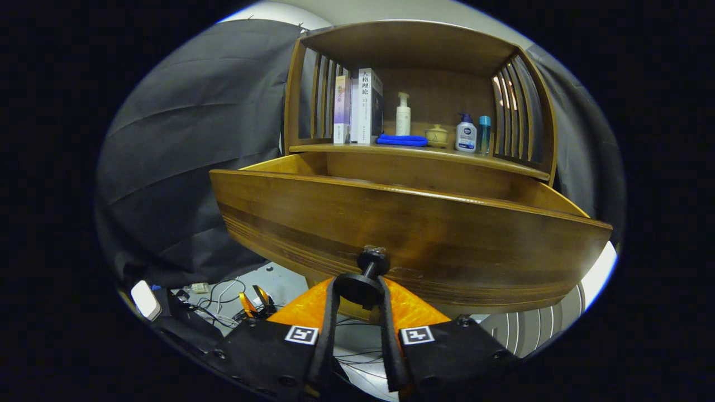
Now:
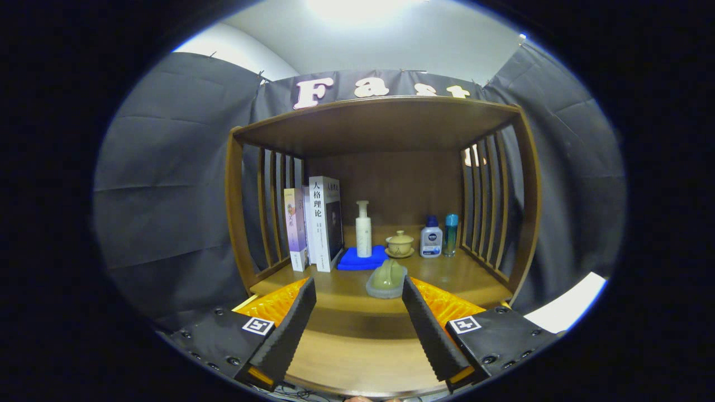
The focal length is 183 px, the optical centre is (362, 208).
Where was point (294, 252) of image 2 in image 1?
[338, 124]
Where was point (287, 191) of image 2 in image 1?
[339, 78]
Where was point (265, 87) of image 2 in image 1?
[306, 33]
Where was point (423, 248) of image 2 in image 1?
[459, 140]
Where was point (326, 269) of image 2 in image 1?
[366, 141]
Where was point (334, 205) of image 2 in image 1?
[378, 96]
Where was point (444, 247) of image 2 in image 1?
[478, 144]
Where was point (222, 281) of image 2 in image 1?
hidden
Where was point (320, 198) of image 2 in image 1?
[368, 82]
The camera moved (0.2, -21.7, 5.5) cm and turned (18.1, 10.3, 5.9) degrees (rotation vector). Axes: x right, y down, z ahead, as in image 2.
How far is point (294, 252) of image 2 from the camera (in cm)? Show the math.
Same point in image 1: (338, 124)
Lens distortion: too large to triangulate
Estimated depth ≈ 41.2 cm
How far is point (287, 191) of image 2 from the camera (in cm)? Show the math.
Same point in image 1: (339, 78)
Lens distortion: too large to triangulate
Estimated depth ≈ 40.4 cm
